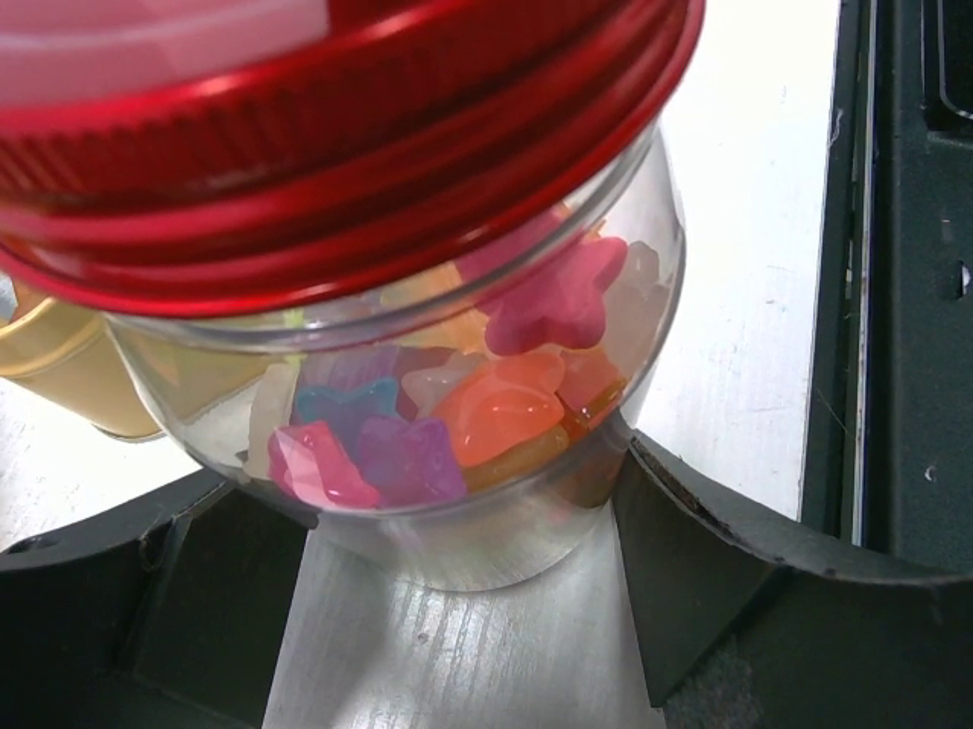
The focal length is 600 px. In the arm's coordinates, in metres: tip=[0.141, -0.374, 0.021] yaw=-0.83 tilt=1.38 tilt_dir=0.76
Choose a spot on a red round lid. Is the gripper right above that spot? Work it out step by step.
Red round lid: pixel (332, 167)
Going straight down, the gripper lands at: (468, 454)
Gap right in the picture ~ 0.005 m, ignoring height (the point only appears left of the landing spot because of the viewpoint)
Gap up in the picture ~ -0.022 m, ignoring height (the point only appears above the landing spot because of the viewpoint)
Picture right, in the arm's axes = (cos(yaw), sin(yaw)) = (cos(-0.83), sin(-0.83)) = (0.675, -0.738)
Picture up, in the arm's axes = (-sin(yaw), cos(yaw)) = (0.738, 0.675)
Move = gap right * picture right + gap up * picture up = 0.005 * (0.675, -0.738) + (-0.022) * (0.738, 0.675) = (-0.013, -0.019) m
Goal = tip + move = (0.141, -0.374) + (-0.013, -0.019) = (0.128, -0.393) m
Length of the move = sqrt((-0.013)**2 + (-0.019)**2) = 0.023 m
Lined up (within 0.02 m)? 0.023 >= 0.02, so no
